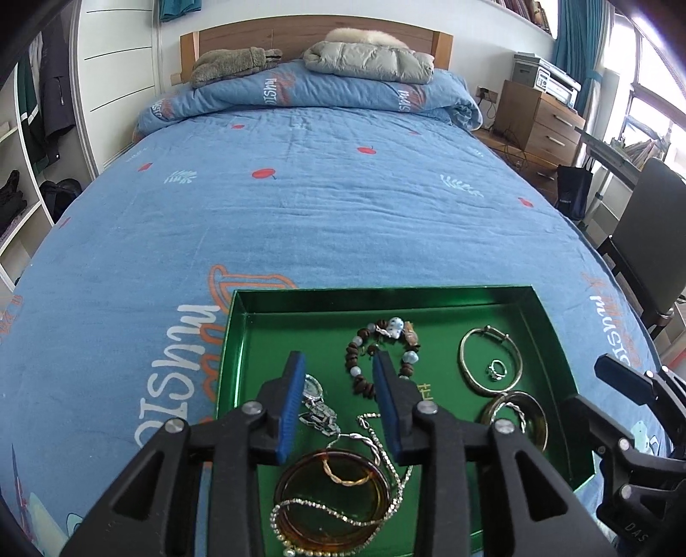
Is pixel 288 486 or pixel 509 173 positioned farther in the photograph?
pixel 509 173

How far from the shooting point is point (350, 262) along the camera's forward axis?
28.2 cm

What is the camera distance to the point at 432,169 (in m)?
0.503

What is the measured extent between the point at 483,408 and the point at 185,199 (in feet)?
1.581

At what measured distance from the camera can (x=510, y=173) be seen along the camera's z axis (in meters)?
0.610

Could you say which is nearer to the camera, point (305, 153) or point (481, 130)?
point (305, 153)

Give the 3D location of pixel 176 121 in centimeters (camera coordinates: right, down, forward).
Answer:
(-69.0, -71.2, 78.8)

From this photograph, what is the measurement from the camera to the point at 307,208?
0.350 m

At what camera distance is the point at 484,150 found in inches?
29.01

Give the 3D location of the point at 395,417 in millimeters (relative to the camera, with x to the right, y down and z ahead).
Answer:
(18, 42, 77)

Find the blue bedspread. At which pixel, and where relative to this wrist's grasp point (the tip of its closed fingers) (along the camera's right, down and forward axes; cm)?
(343, 206), offset (0.6, -15.2, 23.1)

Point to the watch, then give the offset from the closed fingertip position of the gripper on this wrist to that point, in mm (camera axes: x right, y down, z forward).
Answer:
(315,401), offset (-16, 44, 42)

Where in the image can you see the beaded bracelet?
(410, 357)

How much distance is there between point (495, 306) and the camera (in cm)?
24.7

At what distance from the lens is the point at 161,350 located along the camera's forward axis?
19.4 centimetres

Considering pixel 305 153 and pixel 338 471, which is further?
pixel 305 153

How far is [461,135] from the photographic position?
83.5 cm

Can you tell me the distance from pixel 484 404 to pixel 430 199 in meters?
0.337

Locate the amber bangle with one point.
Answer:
(330, 501)

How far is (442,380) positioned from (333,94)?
105.1 centimetres

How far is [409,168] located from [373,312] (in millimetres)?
383
